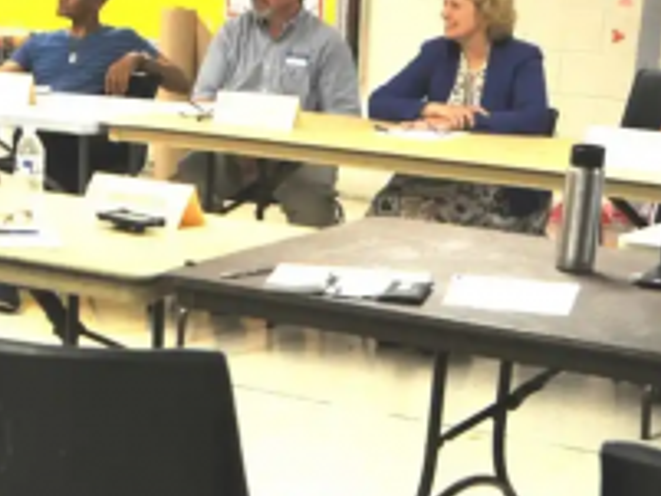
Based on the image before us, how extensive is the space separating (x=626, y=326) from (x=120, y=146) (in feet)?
12.8

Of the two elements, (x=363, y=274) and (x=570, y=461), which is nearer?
(x=363, y=274)

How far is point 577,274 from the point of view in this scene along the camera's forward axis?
3.75 metres

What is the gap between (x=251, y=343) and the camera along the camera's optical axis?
6.15m

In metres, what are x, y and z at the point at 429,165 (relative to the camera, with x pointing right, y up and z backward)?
(0.29, 0.25, -5.75)

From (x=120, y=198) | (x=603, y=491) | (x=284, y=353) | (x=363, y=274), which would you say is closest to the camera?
(x=603, y=491)

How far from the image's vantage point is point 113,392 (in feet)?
8.79

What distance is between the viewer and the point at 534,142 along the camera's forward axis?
6093 millimetres

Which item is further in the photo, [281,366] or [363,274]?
[281,366]

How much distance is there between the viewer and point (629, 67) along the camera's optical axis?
338 inches

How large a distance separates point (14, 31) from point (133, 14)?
0.73 metres

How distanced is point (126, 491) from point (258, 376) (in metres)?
3.01

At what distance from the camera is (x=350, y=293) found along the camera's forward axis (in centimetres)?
342

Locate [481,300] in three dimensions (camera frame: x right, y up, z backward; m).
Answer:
(0.27, -0.09, -3.44)

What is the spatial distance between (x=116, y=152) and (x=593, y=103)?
269 cm

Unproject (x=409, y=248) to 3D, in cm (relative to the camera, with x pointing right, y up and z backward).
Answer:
(16, 0, -394)

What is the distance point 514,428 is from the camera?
17.7ft

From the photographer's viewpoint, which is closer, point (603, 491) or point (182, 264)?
point (603, 491)

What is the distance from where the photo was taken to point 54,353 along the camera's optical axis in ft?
8.80

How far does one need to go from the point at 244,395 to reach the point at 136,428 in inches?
111

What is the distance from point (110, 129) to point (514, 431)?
1.74 metres

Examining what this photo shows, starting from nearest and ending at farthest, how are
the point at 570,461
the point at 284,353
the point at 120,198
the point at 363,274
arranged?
the point at 363,274
the point at 120,198
the point at 570,461
the point at 284,353

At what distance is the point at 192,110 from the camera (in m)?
6.53
